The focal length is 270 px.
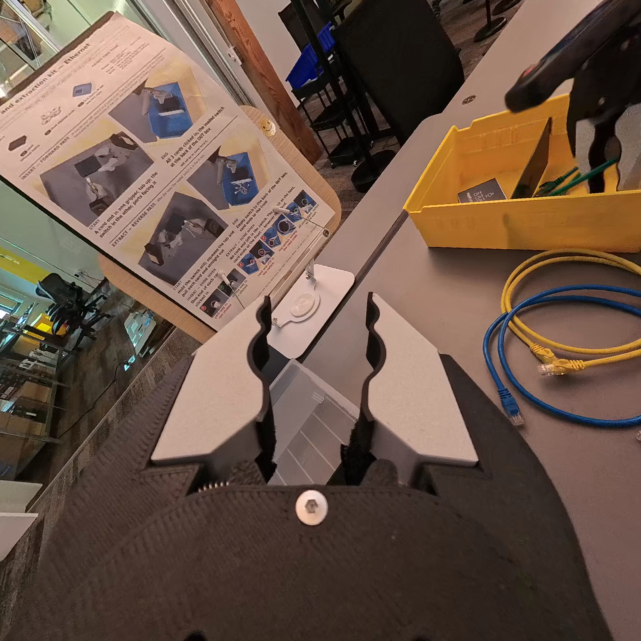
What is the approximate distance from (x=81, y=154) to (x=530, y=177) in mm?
625

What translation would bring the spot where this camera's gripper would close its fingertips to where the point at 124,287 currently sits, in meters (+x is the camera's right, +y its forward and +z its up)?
(-0.269, 0.217, 0.031)

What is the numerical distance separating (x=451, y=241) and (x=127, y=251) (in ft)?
1.627

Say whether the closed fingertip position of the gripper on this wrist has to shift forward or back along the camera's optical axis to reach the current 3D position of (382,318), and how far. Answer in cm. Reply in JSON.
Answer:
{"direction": "back", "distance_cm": 4.2}

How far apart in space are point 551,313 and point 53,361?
5.758m

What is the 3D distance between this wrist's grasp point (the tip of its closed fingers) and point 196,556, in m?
0.122

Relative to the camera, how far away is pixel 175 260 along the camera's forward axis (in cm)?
38.6

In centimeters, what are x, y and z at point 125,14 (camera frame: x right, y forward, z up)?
(-209.9, 289.3, 329.1)

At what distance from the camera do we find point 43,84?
358 mm

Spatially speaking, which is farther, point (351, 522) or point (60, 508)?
point (60, 508)

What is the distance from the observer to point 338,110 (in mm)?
2158

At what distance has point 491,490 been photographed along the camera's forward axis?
0.184ft

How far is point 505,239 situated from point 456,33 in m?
3.887

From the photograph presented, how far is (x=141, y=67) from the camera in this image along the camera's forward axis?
36.8 cm

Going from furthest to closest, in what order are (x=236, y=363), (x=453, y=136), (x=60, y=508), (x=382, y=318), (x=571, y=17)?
(x=60, y=508), (x=571, y=17), (x=453, y=136), (x=382, y=318), (x=236, y=363)

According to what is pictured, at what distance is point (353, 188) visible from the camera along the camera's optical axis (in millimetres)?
2237

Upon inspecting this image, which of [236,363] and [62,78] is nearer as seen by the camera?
[236,363]

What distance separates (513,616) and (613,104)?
1.429 feet

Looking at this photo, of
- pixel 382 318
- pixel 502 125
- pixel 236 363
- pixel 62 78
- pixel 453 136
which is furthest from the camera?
pixel 453 136

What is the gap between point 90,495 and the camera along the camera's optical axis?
0.183 ft

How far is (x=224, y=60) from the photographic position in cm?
363.3

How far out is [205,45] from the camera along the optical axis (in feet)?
11.465

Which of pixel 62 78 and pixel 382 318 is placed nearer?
pixel 382 318

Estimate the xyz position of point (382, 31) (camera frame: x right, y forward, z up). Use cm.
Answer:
(19.0, 82.7, 88.9)

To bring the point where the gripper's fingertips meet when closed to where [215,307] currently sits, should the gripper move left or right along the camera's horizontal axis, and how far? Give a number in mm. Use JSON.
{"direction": "left", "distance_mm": 160}

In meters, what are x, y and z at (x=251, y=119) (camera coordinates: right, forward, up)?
(-0.105, 0.410, 0.306)

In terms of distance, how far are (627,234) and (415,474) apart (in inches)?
16.96
